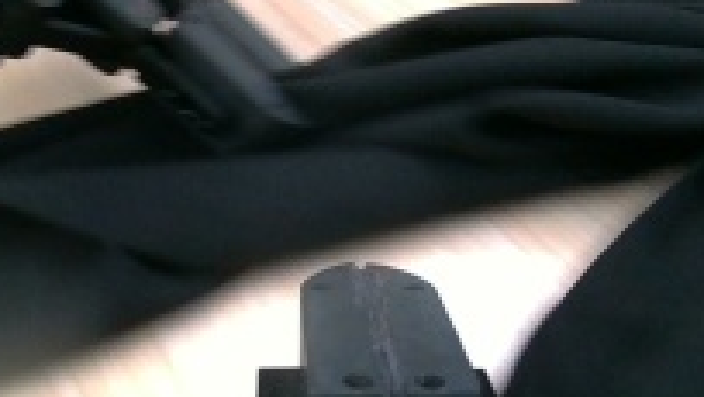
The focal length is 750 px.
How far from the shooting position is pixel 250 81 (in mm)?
180

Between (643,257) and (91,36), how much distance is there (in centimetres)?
13.2

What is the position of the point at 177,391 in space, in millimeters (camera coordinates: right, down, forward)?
(-40, 45, 168)

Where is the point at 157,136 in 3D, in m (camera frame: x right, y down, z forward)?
(-0.056, -0.018, 0.214)

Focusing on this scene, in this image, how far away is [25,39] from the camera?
15.6 cm

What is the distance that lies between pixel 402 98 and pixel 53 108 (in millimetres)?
126

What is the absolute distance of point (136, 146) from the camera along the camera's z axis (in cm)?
21.5

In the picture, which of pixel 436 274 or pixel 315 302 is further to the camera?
pixel 436 274

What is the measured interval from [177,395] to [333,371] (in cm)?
9.6

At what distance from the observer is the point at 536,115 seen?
0.188 metres

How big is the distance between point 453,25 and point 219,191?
7.3cm

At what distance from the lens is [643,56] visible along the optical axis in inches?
7.38

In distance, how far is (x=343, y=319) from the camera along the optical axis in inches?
3.69

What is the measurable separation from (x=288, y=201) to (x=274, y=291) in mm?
22

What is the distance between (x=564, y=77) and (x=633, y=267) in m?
0.049

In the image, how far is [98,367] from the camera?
175mm

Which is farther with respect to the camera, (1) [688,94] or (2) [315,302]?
(1) [688,94]

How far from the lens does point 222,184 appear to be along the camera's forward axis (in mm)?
189

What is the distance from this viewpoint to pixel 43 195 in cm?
20.2

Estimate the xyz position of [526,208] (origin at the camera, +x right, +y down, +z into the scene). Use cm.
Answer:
(4.2, 0.3, 18.8)

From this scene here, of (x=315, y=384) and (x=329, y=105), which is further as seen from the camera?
(x=329, y=105)
